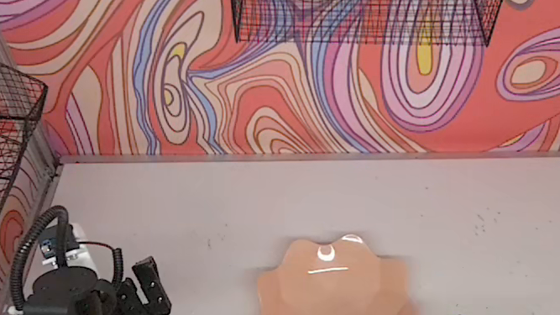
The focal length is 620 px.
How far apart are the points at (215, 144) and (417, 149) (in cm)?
41.7
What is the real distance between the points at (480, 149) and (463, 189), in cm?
13.4
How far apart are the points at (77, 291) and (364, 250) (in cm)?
56.6
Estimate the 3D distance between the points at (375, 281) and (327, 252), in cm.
9.4
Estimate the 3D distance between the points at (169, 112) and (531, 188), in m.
0.724
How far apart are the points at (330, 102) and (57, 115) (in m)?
0.526
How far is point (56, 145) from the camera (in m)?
1.234
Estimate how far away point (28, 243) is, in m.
0.516
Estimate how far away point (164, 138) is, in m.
1.240
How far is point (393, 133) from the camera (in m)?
1.251
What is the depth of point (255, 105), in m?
1.186
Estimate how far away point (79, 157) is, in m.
1.268
